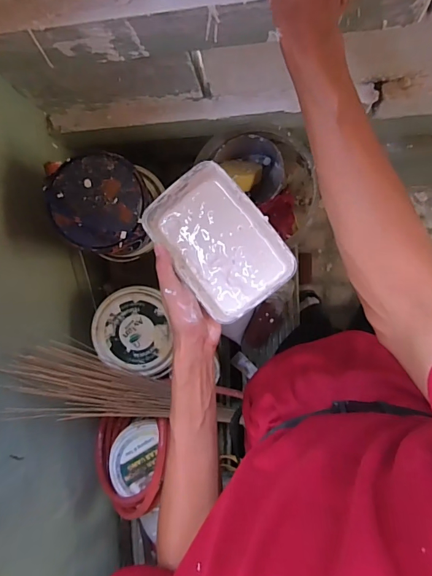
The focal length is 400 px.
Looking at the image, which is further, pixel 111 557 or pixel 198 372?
pixel 111 557

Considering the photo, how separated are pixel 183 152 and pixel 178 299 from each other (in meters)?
0.715

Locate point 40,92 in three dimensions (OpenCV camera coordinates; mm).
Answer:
(-284, -316, 650)

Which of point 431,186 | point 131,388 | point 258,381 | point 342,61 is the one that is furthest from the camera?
point 431,186

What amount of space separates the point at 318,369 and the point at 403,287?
0.183m

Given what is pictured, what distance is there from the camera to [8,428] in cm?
60.0

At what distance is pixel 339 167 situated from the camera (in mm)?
346

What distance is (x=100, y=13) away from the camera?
1.439ft

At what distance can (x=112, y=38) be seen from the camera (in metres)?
0.469

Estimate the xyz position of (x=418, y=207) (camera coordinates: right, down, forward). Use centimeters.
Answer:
(68.7, -27.4, 136.4)

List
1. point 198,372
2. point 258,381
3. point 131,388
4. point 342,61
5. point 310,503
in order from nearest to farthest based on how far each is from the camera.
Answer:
1. point 310,503
2. point 342,61
3. point 198,372
4. point 258,381
5. point 131,388

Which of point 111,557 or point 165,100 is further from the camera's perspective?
point 111,557

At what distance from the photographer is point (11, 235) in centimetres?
62.9

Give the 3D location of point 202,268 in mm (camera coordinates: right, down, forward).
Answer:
(-16, -23, 485)

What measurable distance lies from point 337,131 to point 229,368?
712 mm

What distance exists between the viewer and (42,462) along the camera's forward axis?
68.0 centimetres

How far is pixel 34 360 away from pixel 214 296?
31.3 centimetres

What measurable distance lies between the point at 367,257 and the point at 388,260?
0.018 meters

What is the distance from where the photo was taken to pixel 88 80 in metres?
0.619

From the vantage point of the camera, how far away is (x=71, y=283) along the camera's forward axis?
0.806 metres

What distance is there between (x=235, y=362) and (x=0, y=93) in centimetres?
70.4

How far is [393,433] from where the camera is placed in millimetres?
346

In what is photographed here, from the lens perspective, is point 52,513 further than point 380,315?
Yes
